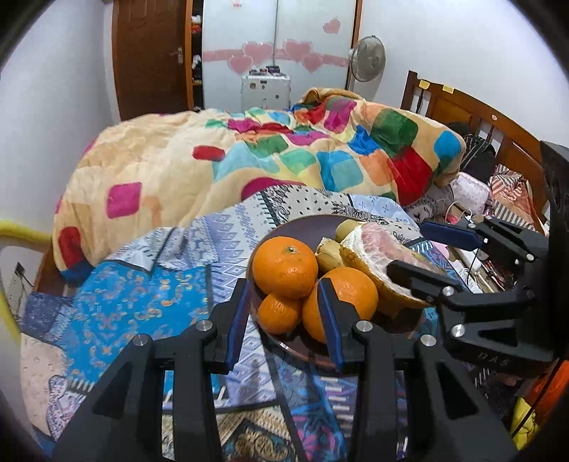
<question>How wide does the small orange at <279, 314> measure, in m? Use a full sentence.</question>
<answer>The physical width of the small orange at <279, 314> comes out to 0.034 m.</answer>
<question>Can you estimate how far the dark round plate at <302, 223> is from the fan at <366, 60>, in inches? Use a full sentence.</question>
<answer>The dark round plate at <302, 223> lies at a distance from the fan at <366, 60> of about 65.2 in.</answer>
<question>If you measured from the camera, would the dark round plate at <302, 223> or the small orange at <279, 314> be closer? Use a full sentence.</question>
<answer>Out of the dark round plate at <302, 223> and the small orange at <279, 314>, closest to the camera is the small orange.</answer>
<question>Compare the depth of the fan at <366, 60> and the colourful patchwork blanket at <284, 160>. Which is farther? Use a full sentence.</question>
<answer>Between the colourful patchwork blanket at <284, 160> and the fan at <366, 60>, the one that lies farther from the camera is the fan.</answer>
